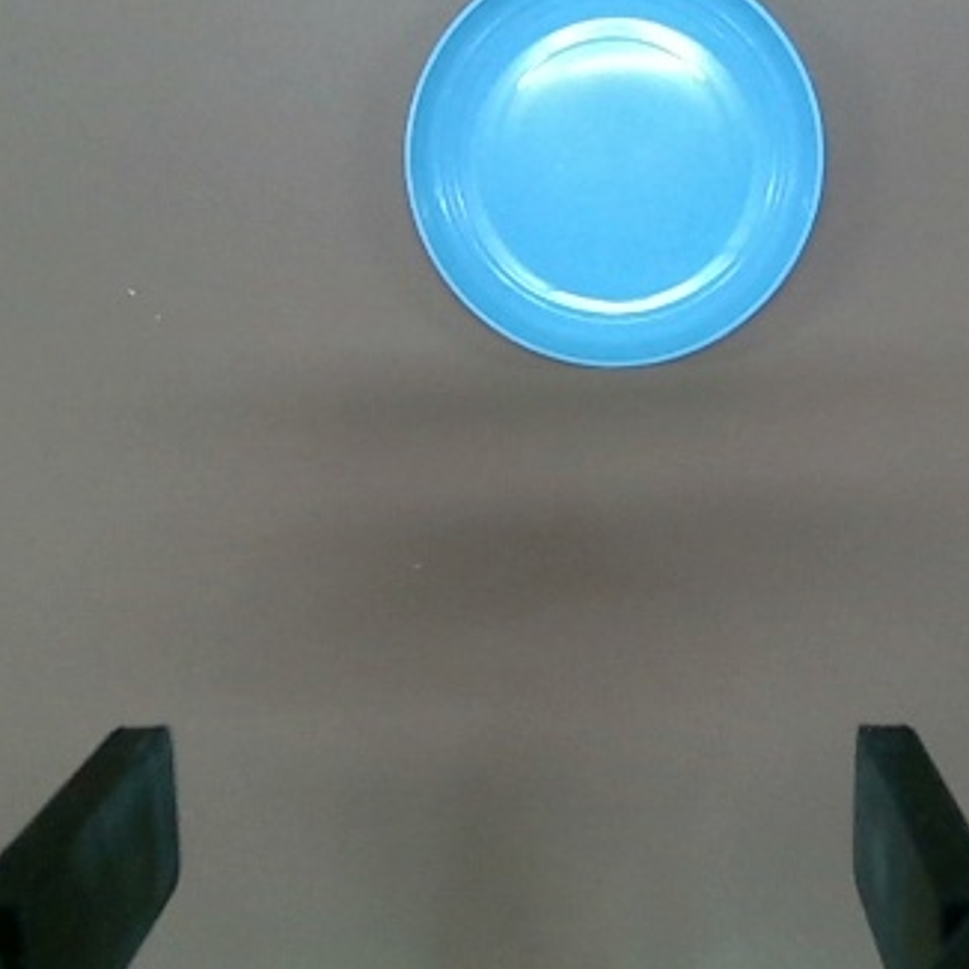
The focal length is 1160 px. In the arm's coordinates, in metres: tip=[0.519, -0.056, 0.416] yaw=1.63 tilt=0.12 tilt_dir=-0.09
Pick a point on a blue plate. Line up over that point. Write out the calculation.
Blue plate: at (613, 153)
Going straight down, the gripper lands at: (585, 270)
Gap right in the image: about 0.015 m
Gap up in the image: about 0.057 m
Image right, in the arm's axes = (cos(yaw), sin(yaw)) = (cos(1.63), sin(1.63)) = (-0.059, 0.998)
Image up, in the arm's axes = (-sin(yaw), cos(yaw)) = (-0.998, -0.059)
Move = gap right * image right + gap up * image up = 0.015 * (-0.059, 0.998) + 0.057 * (-0.998, -0.059) = (-0.058, 0.012) m
Goal = tip + move = (0.519, -0.056) + (-0.058, 0.012) = (0.461, -0.044) m
Length of the move = sqrt((-0.058)^2 + 0.012^2) = 0.059 m
Lined up already (within 0.02 m)? 0.059 >= 0.02, so no
